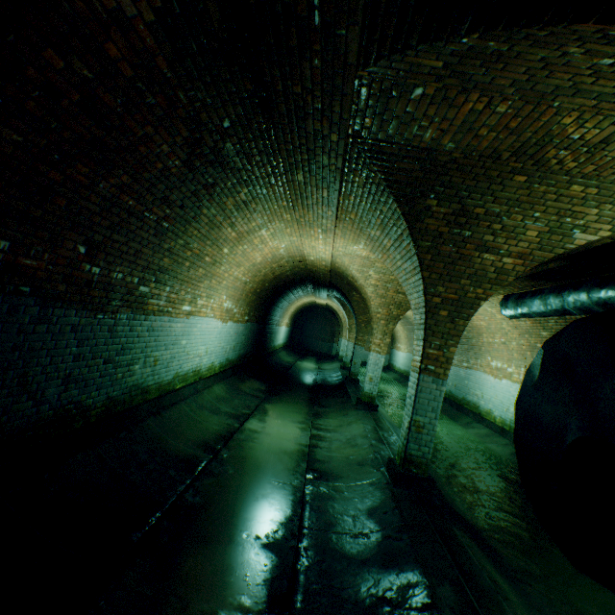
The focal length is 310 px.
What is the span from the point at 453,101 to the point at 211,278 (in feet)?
18.7

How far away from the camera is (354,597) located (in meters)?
2.99

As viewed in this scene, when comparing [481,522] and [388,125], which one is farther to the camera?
[481,522]

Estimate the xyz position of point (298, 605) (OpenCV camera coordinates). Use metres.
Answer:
(-0.08, 2.75, 2.83)

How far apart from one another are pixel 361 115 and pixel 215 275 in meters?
5.03

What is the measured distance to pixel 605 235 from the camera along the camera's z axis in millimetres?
3928

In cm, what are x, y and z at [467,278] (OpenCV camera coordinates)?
(245, -45, 470)

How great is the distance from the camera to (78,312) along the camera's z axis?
143 inches

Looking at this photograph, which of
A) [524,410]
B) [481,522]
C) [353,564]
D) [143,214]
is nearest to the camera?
[524,410]

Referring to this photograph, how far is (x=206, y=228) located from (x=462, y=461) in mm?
8639

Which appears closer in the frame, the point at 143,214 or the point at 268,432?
the point at 143,214

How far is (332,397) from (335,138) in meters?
10.1

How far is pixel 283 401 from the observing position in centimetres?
1059

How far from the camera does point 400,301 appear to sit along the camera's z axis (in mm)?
9562

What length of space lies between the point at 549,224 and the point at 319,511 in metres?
4.95

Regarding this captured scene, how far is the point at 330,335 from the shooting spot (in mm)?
30156

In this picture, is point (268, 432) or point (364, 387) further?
point (364, 387)

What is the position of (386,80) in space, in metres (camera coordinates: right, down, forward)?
(0.68, -1.94, 2.63)

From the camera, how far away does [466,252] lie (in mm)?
4488

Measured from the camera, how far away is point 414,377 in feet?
17.1

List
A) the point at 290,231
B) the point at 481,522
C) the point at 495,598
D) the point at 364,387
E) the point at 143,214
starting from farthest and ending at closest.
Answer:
1. the point at 364,387
2. the point at 290,231
3. the point at 481,522
4. the point at 143,214
5. the point at 495,598

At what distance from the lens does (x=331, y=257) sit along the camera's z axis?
28.7 ft

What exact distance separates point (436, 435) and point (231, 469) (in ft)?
25.5
